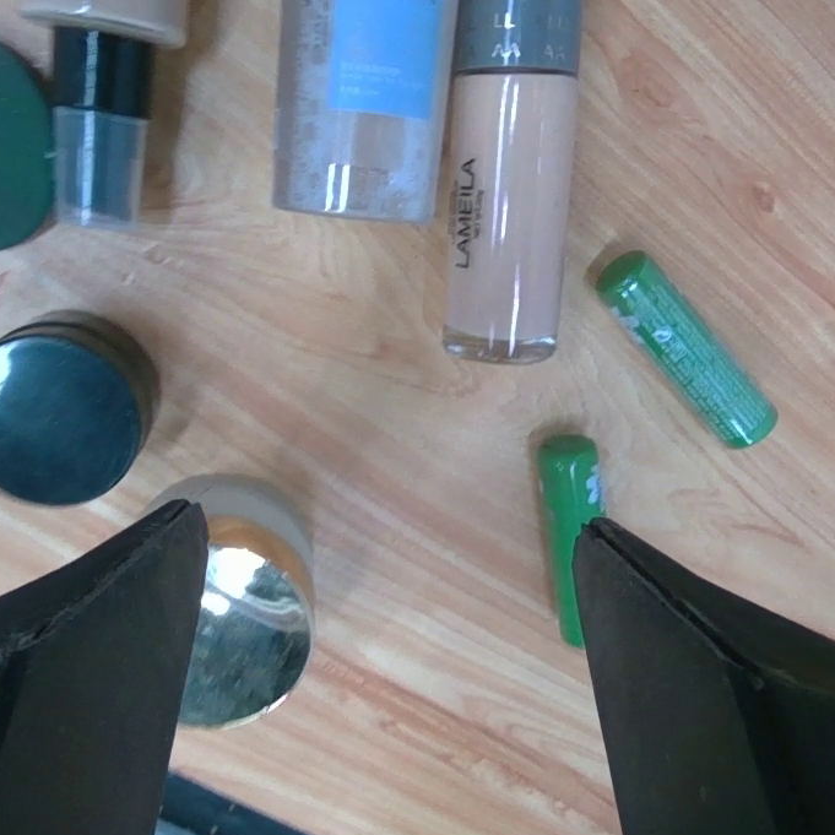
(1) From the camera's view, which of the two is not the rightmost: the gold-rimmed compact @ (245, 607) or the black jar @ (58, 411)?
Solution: The black jar
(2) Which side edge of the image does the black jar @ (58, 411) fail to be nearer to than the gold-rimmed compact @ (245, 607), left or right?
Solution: Right
